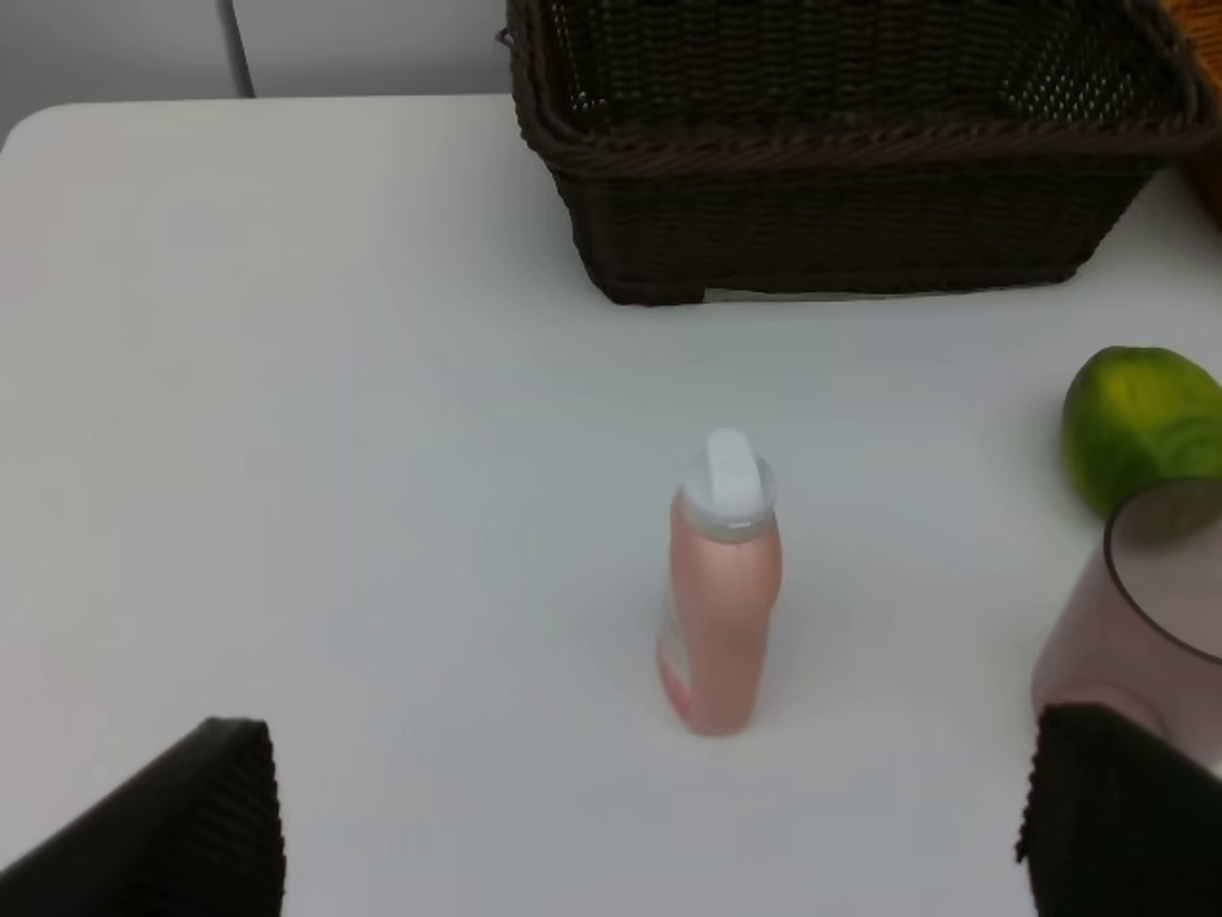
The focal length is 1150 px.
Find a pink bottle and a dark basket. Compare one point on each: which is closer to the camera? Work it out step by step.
Pink bottle: at (726, 600), depth ≈ 34.2 cm
Dark basket: at (841, 230), depth ≈ 49.7 cm
Compare the depths: 34.2 < 49.7
Closer to the camera: pink bottle
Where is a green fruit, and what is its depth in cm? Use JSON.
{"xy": [1144, 425], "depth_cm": 43.4}
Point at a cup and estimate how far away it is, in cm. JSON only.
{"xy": [1137, 612], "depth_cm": 32.9}
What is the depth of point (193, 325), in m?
0.522
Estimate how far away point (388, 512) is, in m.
0.460
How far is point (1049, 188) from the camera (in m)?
0.483
